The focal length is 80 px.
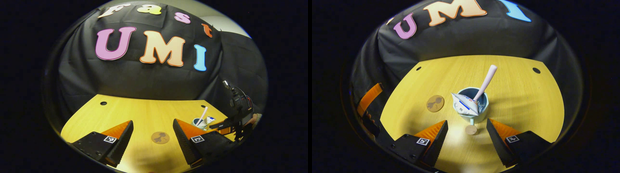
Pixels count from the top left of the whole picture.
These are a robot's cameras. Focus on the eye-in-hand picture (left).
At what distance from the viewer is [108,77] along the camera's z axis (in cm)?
49.7

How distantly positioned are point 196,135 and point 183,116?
0.423 meters

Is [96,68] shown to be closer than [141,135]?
No

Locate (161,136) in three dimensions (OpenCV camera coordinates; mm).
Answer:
(36, 250, 287)

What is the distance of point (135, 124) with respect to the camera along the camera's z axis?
1.141ft

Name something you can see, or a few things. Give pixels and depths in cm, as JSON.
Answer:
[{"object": "yellow wood-grain desktop", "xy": [135, 113], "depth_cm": 43.2}]

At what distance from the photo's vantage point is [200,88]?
658 millimetres

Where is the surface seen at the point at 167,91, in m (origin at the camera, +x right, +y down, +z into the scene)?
(0.111, 0.028, 0.622)

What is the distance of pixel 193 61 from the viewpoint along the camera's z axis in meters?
0.558

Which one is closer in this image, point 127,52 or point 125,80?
point 127,52

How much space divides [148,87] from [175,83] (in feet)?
0.727

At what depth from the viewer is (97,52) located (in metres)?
0.384

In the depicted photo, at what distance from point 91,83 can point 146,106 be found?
1.629 feet

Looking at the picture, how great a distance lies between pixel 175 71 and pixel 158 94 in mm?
251

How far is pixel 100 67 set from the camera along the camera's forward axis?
17.72 inches

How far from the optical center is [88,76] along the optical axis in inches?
17.65

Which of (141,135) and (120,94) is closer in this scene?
(141,135)

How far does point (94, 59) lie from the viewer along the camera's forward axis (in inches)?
16.08
